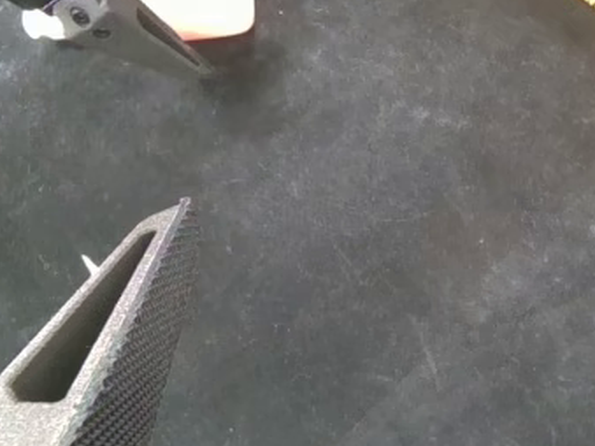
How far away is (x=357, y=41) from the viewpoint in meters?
0.303

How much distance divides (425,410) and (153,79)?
0.216 meters

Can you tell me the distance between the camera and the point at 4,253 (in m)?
0.291

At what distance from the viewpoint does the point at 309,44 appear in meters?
0.307

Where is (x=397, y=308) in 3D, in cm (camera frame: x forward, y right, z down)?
(25.2, 4.5, 3.8)

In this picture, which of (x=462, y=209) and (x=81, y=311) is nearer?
(x=81, y=311)

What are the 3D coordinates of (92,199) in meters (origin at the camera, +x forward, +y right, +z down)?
(0.295, -0.100, -0.011)

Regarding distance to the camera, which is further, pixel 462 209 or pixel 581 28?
pixel 581 28

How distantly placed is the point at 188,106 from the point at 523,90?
17.1cm

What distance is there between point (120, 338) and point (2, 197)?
23.9cm

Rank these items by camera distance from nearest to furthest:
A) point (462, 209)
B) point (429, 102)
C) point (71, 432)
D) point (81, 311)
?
point (71, 432) → point (81, 311) → point (462, 209) → point (429, 102)

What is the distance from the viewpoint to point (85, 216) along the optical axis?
29.2 centimetres

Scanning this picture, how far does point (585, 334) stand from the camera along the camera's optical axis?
0.765 feet

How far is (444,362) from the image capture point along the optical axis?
0.239 meters

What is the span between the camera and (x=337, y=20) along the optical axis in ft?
1.015

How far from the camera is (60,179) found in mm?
302

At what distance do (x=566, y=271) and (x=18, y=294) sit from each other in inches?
10.02

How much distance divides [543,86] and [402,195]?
9.2 cm

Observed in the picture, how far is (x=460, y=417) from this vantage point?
0.231 m

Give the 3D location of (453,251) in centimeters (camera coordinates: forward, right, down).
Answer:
(25.5, 7.2, 1.3)

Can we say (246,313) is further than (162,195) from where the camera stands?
No

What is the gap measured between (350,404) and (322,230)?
0.264ft

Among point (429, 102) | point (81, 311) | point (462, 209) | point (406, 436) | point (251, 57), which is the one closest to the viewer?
point (81, 311)
